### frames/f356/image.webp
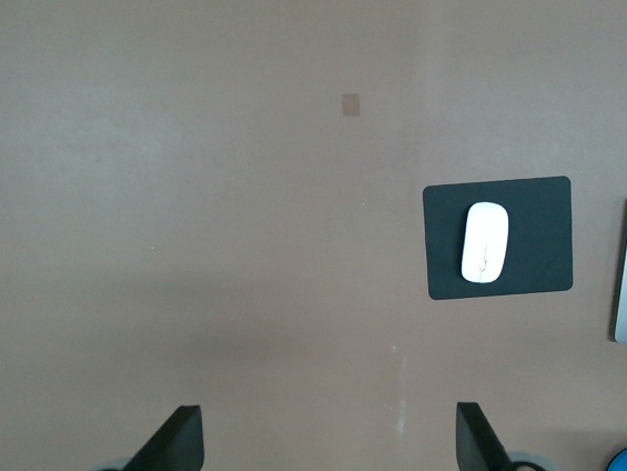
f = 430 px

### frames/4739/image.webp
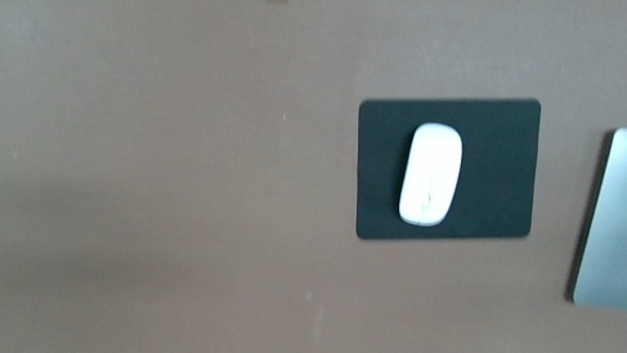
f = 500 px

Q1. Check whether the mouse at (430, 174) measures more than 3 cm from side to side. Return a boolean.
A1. true

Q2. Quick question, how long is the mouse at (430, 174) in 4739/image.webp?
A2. ~11.7 cm

